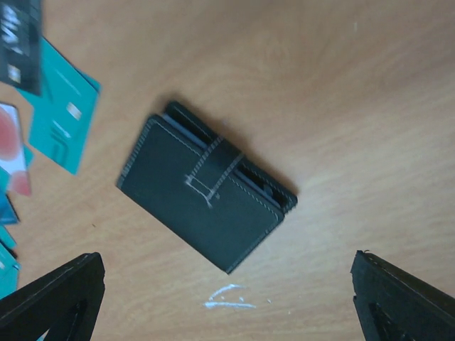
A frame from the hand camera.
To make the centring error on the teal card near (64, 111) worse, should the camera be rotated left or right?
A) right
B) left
A) right
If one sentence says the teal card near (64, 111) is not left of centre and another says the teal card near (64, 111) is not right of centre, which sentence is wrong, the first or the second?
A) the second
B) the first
B) the first
